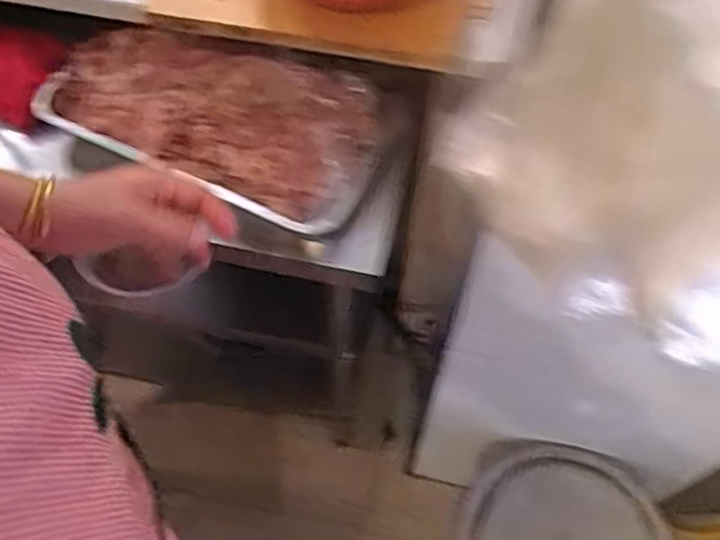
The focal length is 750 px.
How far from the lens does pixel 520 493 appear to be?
1098mm

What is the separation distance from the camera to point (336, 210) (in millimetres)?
759

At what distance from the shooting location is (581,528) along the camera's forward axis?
1.072 meters

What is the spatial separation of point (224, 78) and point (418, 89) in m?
0.224

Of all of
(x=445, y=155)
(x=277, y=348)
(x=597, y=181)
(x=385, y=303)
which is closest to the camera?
(x=597, y=181)

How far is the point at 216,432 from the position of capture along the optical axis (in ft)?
4.698

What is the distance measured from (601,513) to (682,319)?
0.688 metres

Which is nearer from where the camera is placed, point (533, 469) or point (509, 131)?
point (509, 131)

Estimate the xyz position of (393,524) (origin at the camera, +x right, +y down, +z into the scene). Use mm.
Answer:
(61, 473, 1392)

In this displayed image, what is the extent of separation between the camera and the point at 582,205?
1.787 ft

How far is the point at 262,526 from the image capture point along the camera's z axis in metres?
1.395

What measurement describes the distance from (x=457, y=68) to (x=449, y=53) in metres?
0.017

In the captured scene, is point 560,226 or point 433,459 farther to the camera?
point 433,459

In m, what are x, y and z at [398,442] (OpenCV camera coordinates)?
(0.075, 0.333, 1.442)

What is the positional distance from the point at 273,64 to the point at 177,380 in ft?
2.534

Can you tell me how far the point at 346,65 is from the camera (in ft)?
2.655

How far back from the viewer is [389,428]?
57.16 inches

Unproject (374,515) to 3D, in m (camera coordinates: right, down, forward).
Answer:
(0.027, 0.459, 1.400)

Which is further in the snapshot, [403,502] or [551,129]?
[403,502]

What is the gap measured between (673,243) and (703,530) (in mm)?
1145

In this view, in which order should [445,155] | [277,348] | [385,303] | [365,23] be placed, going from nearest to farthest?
[445,155] < [365,23] < [277,348] < [385,303]

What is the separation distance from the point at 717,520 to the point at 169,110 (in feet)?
4.033

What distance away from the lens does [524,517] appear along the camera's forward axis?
3.570 feet
